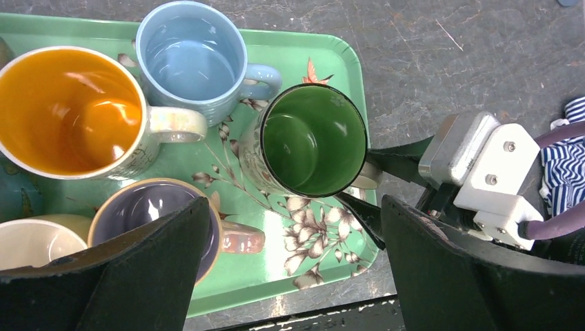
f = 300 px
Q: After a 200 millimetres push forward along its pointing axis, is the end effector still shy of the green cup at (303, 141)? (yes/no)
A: No.
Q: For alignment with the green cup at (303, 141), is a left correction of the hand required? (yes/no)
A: No.
